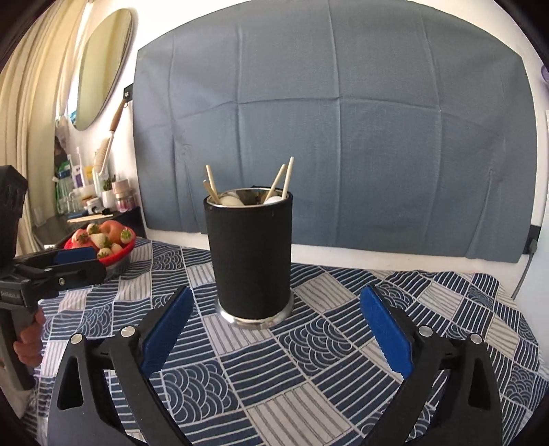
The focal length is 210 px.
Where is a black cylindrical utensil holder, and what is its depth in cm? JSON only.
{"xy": [252, 254], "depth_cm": 22.2}
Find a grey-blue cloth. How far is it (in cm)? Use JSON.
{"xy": [343, 137], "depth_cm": 35.0}
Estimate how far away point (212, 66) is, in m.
0.362
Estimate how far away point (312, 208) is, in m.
0.419
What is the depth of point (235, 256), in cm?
22.4
